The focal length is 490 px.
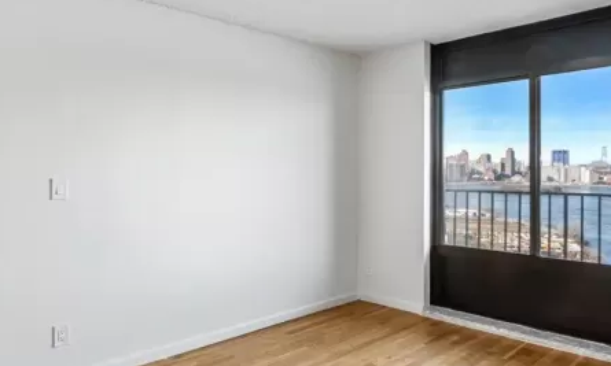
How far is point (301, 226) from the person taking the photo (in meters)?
4.49

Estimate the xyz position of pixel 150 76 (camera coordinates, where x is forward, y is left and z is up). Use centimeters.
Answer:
(334, 107, 74)

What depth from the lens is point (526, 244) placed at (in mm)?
4129

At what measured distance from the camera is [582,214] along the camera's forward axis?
153 inches

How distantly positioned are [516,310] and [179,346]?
2727 millimetres

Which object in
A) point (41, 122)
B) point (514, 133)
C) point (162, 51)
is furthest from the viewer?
point (514, 133)

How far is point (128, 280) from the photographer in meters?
3.24

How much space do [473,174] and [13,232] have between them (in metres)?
3.62

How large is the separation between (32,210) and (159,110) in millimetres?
1065

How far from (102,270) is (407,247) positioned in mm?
2710

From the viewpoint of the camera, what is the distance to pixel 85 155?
3018mm

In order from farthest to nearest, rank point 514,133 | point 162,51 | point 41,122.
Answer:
point 514,133 > point 162,51 > point 41,122

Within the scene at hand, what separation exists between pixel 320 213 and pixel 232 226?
3.45 ft

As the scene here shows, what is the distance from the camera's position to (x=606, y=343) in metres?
3.63

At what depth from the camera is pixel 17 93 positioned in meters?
2.74

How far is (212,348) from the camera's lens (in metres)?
3.62

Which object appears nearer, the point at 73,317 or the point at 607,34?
the point at 73,317

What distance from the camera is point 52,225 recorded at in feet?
9.46

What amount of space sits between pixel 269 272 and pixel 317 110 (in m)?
1.56

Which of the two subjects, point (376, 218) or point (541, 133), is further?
point (376, 218)

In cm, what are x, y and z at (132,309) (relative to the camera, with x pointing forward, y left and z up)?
(325, 116, -84)

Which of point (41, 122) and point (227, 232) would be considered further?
point (227, 232)

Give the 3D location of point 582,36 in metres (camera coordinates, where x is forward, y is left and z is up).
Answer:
(3.73, -2.06, 1.10)
